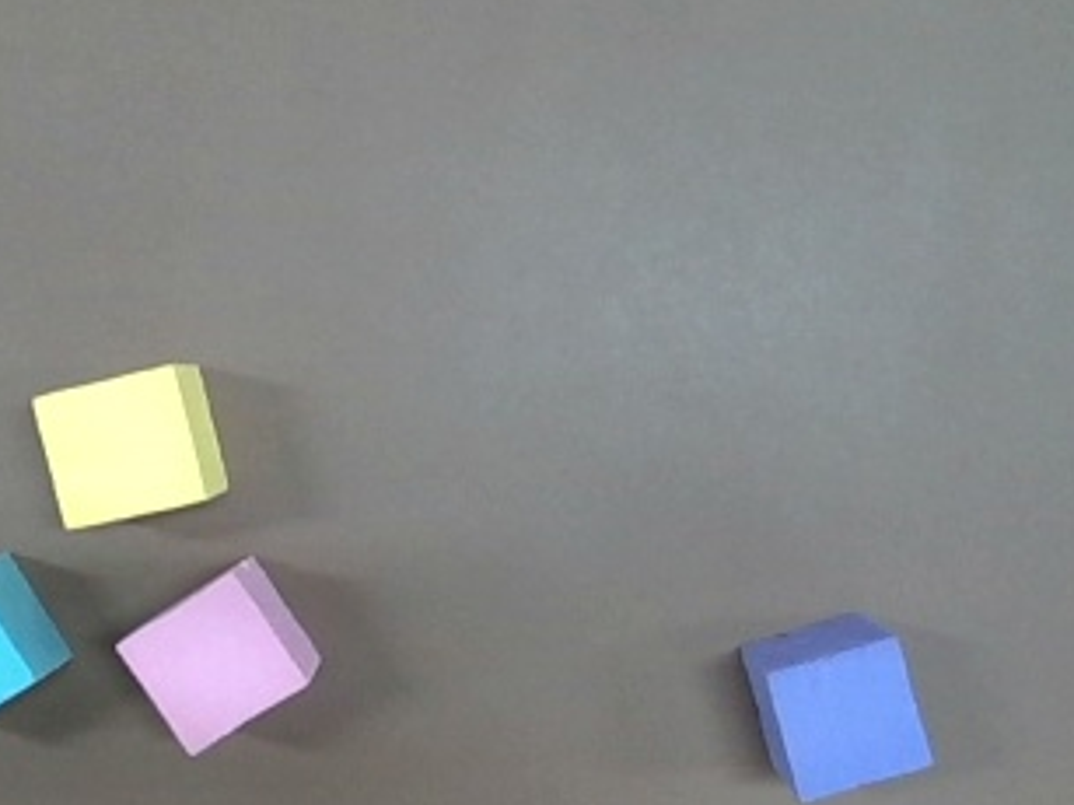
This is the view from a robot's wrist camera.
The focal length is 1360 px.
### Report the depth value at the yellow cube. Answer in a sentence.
From where the picture was taken, the yellow cube is about 56.9 centimeters away.

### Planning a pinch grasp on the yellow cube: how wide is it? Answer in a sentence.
To grasp the yellow cube, the gripper must open about 6.9 centimeters.

